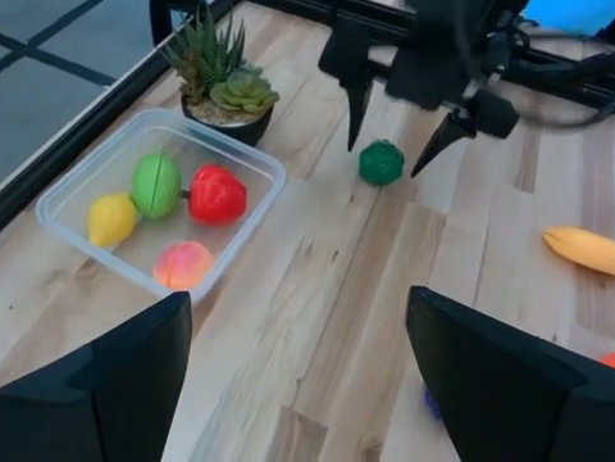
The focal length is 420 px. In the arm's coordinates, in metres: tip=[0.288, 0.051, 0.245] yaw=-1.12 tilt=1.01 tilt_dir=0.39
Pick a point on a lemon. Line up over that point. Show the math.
Lemon: pixel (114, 213)
Going straight down, the gripper lands: below the image
Gap right in the image ~ -0.125 m
Gap up in the image ~ 0.199 m
Image right, in the arm's axes = (cos(yaw), sin(yaw)) = (cos(-1.12), sin(-1.12)) = (0.436, -0.900)
Image up, in the arm's axes = (-sin(yaw), cos(yaw)) = (0.900, 0.436)
Move = gap right * image right + gap up * image up = -0.125 * (0.436, -0.900) + 0.199 * (0.900, 0.436) = (0.125, 0.199) m
Target = tip + move = (0.288, 0.051) + (0.125, 0.199) = (0.413, 0.250) m
Length of the move = sqrt(0.125**2 + 0.199**2) = 0.235 m
Already lined up (within 0.02 m)? 0.235 >= 0.02, so no
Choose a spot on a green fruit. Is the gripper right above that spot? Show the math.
Green fruit: pixel (156, 175)
Going straight down, the gripper lands: below the image
Gap right in the image ~ -0.090 m
Gap up in the image ~ 0.240 m
Image right, in the arm's axes = (cos(yaw), sin(yaw)) = (cos(-1.12), sin(-1.12)) = (0.436, -0.900)
Image up, in the arm's axes = (-sin(yaw), cos(yaw)) = (0.900, 0.436)
Move = gap right * image right + gap up * image up = -0.090 * (0.436, -0.900) + 0.240 * (0.900, 0.436) = (0.177, 0.186) m
Target = tip + move = (0.288, 0.051) + (0.177, 0.186) = (0.465, 0.237) m
Length of the move = sqrt(0.177**2 + 0.186**2) = 0.257 m
Lined up (within 0.02 m)? 0.257 >= 0.02, so no
